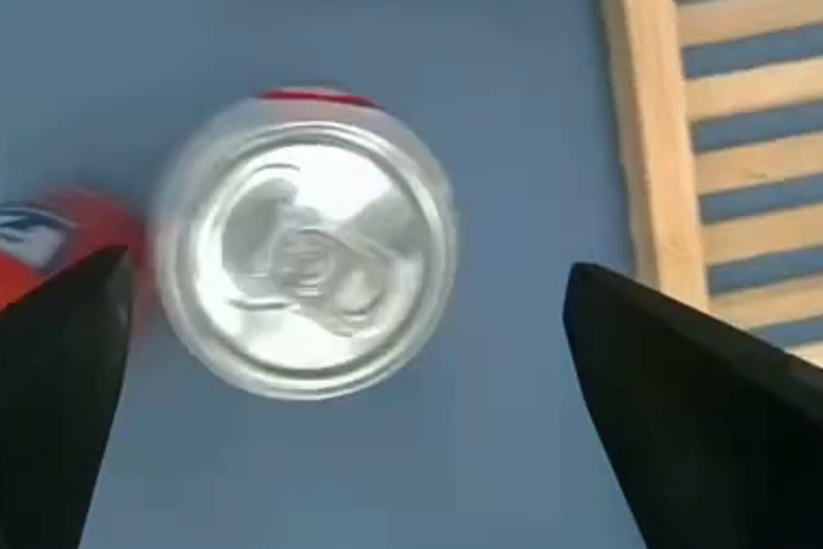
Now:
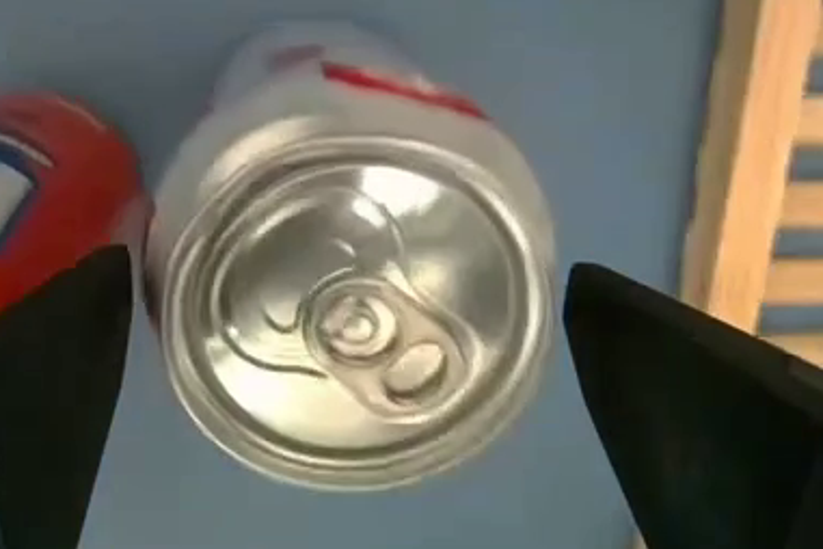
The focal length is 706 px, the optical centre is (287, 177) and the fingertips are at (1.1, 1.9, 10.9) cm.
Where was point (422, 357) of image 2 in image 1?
[363, 282]
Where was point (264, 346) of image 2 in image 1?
[244, 292]
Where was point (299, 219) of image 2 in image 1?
[253, 194]
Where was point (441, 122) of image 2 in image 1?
[343, 111]
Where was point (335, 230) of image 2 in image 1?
[284, 202]
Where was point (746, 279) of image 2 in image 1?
[681, 242]
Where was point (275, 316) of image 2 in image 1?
[248, 268]
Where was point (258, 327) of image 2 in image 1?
[237, 278]
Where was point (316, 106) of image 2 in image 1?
[253, 115]
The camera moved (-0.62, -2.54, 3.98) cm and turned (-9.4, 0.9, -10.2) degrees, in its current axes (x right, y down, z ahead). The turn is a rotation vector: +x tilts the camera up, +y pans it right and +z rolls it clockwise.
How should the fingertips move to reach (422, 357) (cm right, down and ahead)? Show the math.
Match in image 1: (363, 282)
Lens distortion: small
Corrected for the turn = (363, 282) rotated by (9.4, -0.9, 10.2) degrees = (342, 177)
Shift in y = 177 - 357 = -180 px
Pixels from centre = 177 - 177 = 0 px
Depth = (focal length * move down - pixels from centre * move ahead) / shift = (706 * (-2.54) - 0 * 3.98) / (-180) = (-1793.24 - 0) / (-180) = -1793.24 / (-180) = 10.0 cm
Right of the camera = (x - centre x) * depth / focal length = (422 - 287) * 10.0 / 706 = 1.9 cm
Down from the camera = (y - centre y) * depth / focal length = (357 - 177) * 10.0 / 706 = 2.5 cm
Offset = (right, down, depth) - fingertips = (1.9, 2.5, 10.0) - (1.1, 1.9, 10.9) = (0.8, 0.6, -0.9) cm
Between the fingers? yes
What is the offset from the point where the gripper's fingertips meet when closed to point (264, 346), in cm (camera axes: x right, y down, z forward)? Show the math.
Match in image 1: (244, 292)
Lens distortion: small
Corrected for the turn = (244, 292) rotated by (9.4, -0.9, 10.2) degrees = (224, 166)
Shift in y = 166 - 346 = -180 px
Pixels from centre = 166 - 177 = -11 px
Depth = (focal length * move down - pixels from centre * move ahead) / shift = (706 * (-2.54) - (-11) * 3.98) / (-180) = (-1793.24 - (-43.78)) / (-180) = -1749.46 / (-180) = 9.7 cm
Right of the camera = (x - centre x) * depth / focal length = (264 - 287) * 9.7 / 706 = -0.3 cm
Down from the camera = (y - centre y) * depth / focal length = (346 - 177) * 9.7 / 706 = 2.3 cm
Offset = (right, down, depth) - fingertips = (-0.3, 2.3, 9.7) - (1.1, 1.9, 10.9) = (-1.4, 0.4, -1.2) cm
Between the fingers? yes
